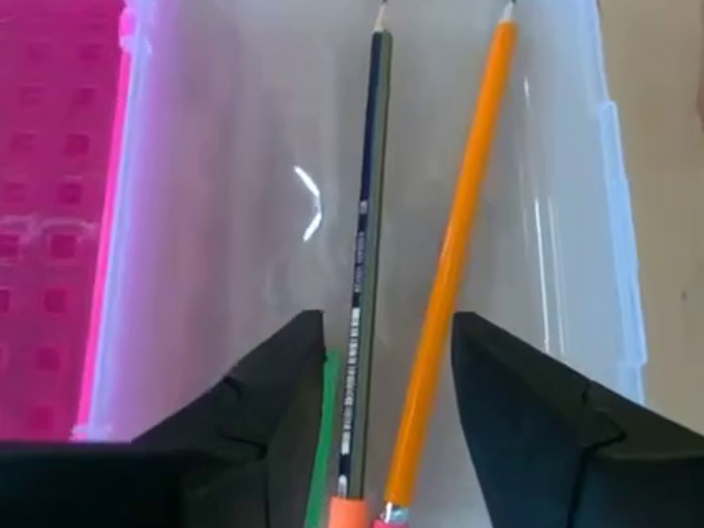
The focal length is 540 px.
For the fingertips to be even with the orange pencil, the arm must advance 3.0 cm.
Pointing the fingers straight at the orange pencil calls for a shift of 0.8 cm to the right and 5.0 cm down.
